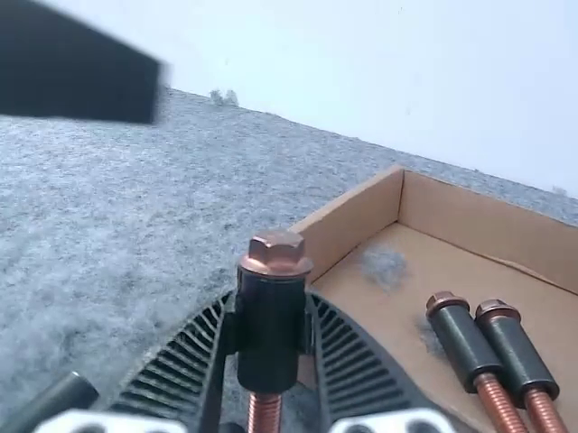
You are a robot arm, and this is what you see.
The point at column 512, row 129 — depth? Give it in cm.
Roughly 35.1cm.
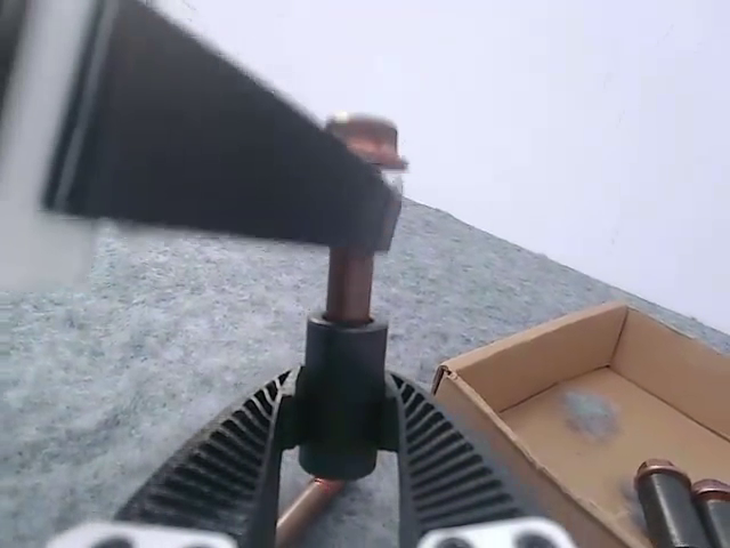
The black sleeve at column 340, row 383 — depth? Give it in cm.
Roughly 11.3cm.
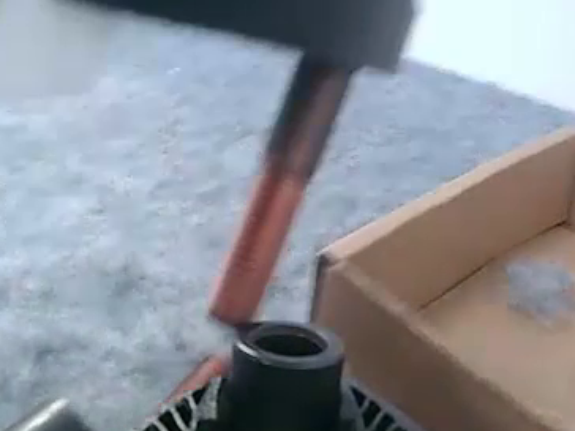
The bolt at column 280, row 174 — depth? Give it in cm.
Roughly 11.2cm.
